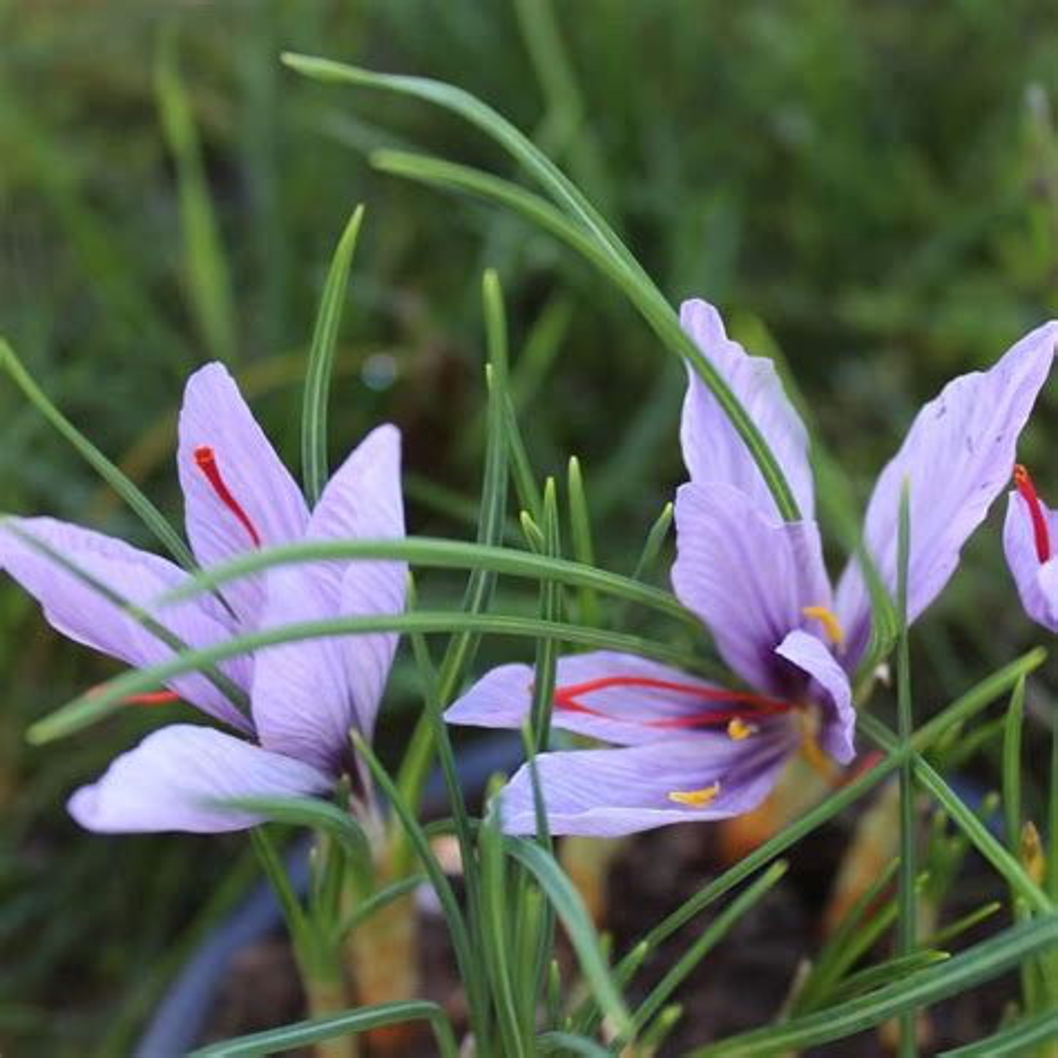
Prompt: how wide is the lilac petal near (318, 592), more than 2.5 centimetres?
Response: No

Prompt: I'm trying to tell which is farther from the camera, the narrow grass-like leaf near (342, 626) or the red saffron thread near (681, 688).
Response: The red saffron thread

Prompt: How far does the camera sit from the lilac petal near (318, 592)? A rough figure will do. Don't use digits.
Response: Twenty-eight centimetres

